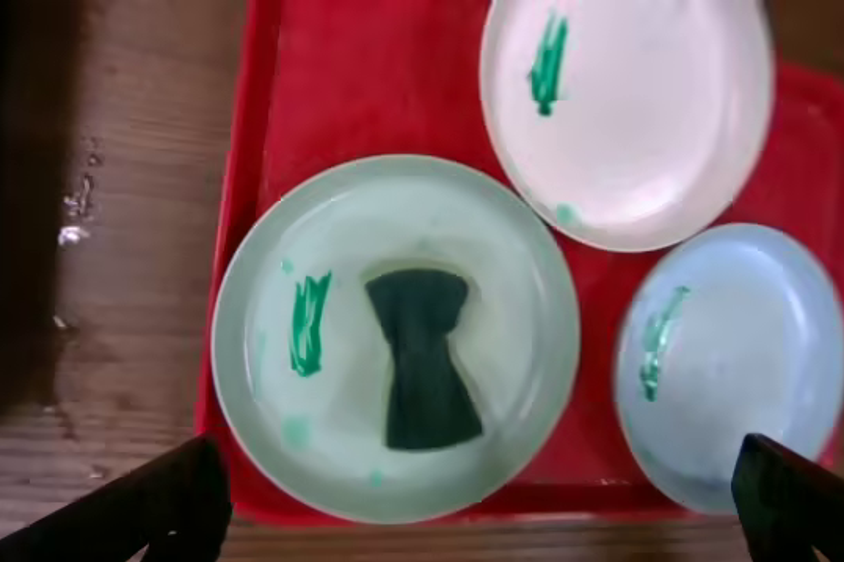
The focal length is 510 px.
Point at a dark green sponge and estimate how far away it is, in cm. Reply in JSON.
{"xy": [422, 377], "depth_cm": 25.0}
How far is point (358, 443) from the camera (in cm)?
26.6
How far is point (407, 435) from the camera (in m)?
0.244
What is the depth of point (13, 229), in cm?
22.2
